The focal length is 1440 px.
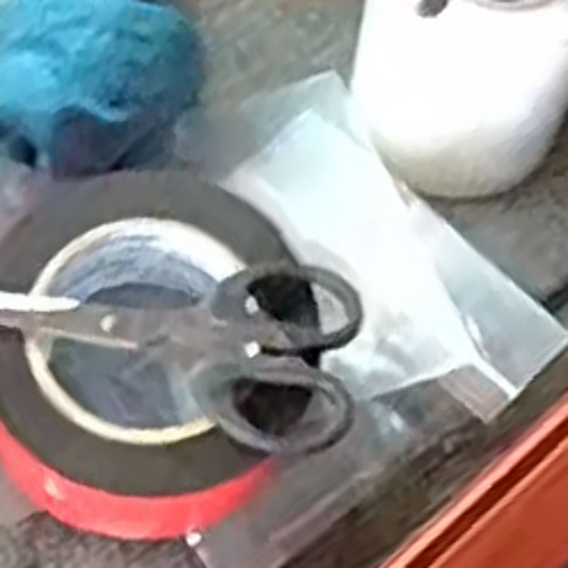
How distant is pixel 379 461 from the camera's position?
53.9 cm

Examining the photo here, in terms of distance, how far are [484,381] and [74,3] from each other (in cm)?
22.1

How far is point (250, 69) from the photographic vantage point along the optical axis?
631 millimetres

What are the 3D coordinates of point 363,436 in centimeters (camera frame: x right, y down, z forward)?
(2.9, 5.6, 53.9)

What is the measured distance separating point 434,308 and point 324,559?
0.105m

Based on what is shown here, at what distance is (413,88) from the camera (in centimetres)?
58.3

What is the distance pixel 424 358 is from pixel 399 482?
47 millimetres

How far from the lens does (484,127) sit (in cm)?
56.3

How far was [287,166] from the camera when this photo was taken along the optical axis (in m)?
0.593

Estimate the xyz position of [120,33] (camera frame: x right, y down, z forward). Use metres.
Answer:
(-0.065, -0.100, 0.565)

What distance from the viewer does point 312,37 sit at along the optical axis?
2.011 ft

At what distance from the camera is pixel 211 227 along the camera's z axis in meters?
0.518

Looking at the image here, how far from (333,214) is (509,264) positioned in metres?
0.072

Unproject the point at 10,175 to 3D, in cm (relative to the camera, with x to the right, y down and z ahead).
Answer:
(-10.3, -4.1, 53.3)

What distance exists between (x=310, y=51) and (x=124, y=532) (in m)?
0.222

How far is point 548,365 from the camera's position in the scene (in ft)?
1.800

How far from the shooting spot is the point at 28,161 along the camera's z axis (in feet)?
1.753

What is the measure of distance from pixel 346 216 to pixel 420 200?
30mm
